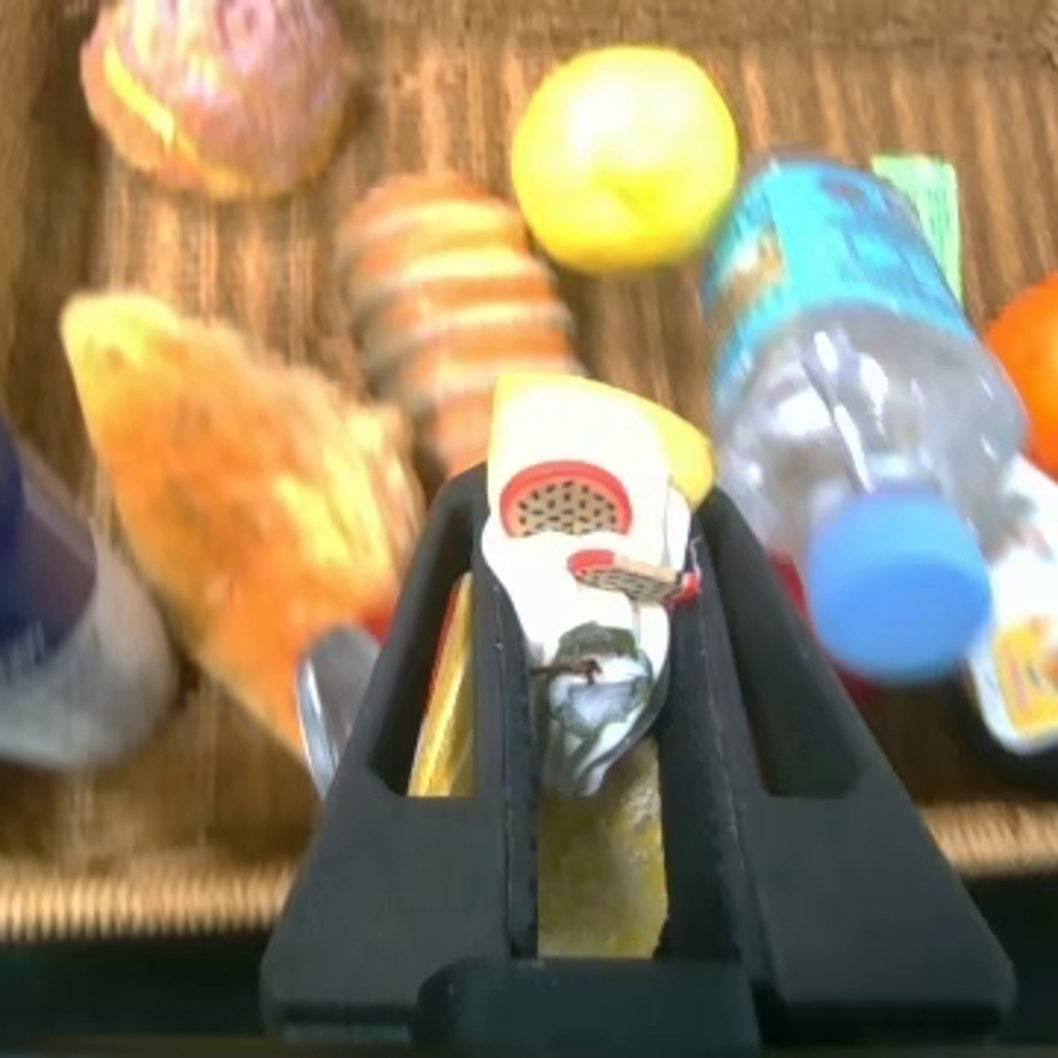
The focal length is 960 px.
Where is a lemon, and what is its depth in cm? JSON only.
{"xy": [624, 142], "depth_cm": 25.8}
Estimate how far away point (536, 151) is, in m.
0.27
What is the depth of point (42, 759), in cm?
23.6
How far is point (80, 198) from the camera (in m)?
0.32
